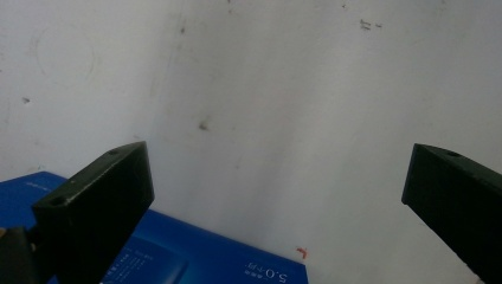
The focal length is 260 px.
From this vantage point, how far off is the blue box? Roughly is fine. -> About 19 centimeters
